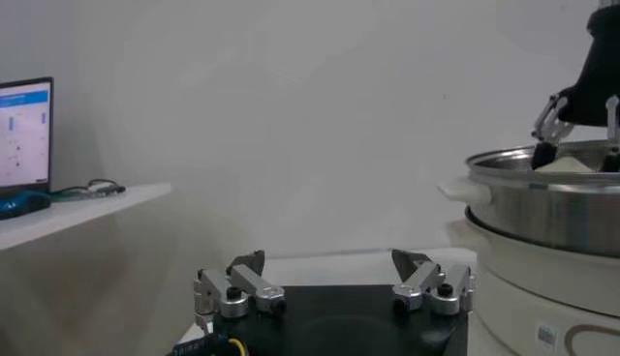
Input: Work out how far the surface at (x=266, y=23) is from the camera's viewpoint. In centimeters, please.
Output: 67.4
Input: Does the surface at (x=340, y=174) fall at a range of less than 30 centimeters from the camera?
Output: Nope
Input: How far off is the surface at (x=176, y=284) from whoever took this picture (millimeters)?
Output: 795
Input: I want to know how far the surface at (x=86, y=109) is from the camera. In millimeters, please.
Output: 759
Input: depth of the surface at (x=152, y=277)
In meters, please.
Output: 0.799
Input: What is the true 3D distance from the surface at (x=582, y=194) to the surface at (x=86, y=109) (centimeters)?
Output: 93.5
